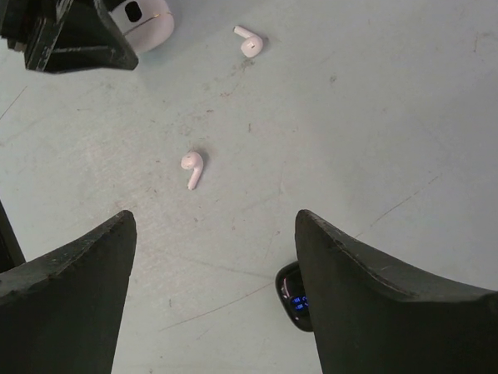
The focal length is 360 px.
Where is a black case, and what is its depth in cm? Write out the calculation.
Position in the image: (291, 295)
Endpoints: (285, 266), (300, 329)
Size in pixels = sqrt((300 - 285)^2 + (329 - 266)^2) = 65 px
True size ≈ 4.8 cm
Depth = focal length * true size / size in pixels = 360 * 4.8 / 65 = 26.6 cm
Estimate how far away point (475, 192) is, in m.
0.27
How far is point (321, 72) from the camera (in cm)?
29.1
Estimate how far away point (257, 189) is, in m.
0.30
